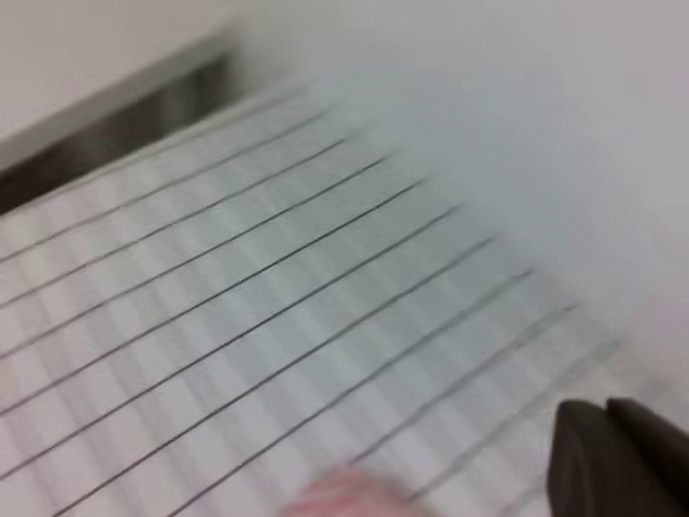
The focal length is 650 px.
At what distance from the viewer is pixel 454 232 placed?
0.573 metres

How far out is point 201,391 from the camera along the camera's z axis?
18.61 inches

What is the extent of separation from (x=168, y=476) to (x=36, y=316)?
0.557 feet

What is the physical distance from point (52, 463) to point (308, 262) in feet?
0.784

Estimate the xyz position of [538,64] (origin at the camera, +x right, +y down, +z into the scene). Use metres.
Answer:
(0.143, -0.148, 0.459)

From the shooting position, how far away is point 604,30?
16.05 inches

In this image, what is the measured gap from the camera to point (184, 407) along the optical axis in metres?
0.466

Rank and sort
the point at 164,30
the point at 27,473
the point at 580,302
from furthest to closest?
1. the point at 164,30
2. the point at 580,302
3. the point at 27,473

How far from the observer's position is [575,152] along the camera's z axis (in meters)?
0.470

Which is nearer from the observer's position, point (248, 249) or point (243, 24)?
point (248, 249)

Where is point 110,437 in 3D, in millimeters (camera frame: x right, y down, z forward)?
(-152, 110, 451)

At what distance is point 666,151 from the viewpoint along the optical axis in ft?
1.358

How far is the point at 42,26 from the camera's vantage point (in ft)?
2.276

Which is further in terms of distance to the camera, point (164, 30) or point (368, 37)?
point (164, 30)

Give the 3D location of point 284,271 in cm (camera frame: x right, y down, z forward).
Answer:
(-4.0, -0.5, 53.7)

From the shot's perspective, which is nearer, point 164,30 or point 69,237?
point 69,237

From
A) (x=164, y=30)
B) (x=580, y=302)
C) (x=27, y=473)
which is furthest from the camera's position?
(x=164, y=30)

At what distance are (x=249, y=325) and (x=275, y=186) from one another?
0.148m

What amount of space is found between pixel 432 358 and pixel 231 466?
16.8cm

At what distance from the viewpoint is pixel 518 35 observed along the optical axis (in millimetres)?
460

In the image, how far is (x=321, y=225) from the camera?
0.569 metres

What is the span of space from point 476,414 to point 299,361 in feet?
0.441

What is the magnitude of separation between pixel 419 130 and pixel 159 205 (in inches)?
9.50
